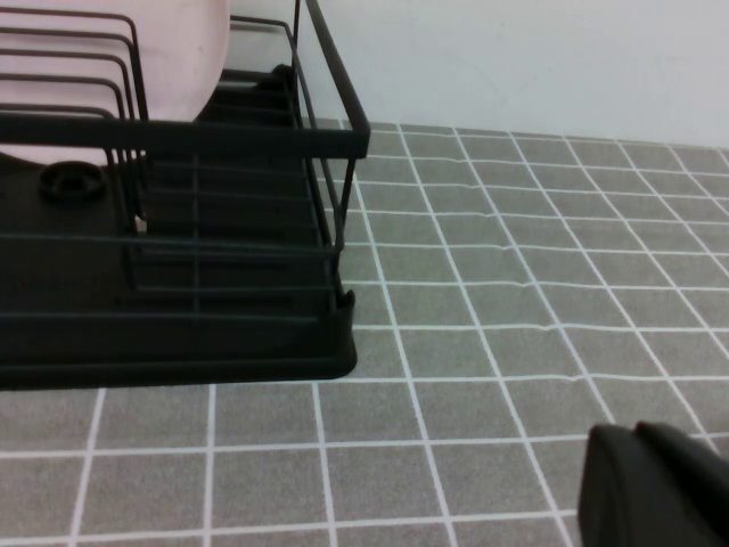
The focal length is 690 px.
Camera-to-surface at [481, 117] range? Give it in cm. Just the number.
54.8

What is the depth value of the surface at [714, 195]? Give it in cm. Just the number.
52.9

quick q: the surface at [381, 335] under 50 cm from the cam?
yes

